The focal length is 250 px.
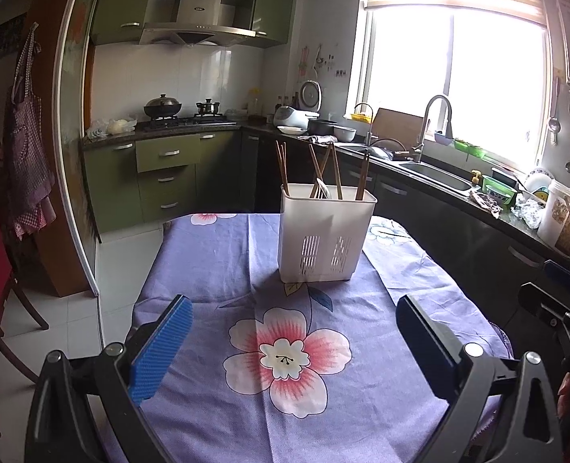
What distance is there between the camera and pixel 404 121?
4.433 feet

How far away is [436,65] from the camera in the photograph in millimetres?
1136

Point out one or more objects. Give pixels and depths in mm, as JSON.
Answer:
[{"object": "purple flowered tablecloth", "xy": [231, 263], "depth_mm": 456}, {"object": "white spoon", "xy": [323, 189], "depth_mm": 385}, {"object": "white slotted utensil holder", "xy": [323, 234], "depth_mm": 377}]

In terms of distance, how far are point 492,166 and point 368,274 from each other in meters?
1.18

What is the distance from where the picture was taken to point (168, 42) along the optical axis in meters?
1.55

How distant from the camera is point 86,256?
111.0 centimetres

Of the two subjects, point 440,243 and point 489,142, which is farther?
point 489,142

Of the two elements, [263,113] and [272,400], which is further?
[263,113]

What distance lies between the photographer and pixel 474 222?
2.318 feet

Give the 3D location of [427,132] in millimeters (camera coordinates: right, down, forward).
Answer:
(896, -626, 1287)

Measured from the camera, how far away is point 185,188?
6.052 feet

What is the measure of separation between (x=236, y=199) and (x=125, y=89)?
147.7 cm

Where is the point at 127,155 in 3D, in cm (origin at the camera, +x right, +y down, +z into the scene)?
(-110.8, -52.8, 142.8)

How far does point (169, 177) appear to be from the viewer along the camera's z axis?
5.593 ft

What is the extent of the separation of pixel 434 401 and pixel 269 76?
2664 millimetres

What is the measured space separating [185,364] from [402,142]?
1552mm

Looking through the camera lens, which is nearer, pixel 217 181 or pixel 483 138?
pixel 483 138

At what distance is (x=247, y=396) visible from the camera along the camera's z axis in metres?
0.24
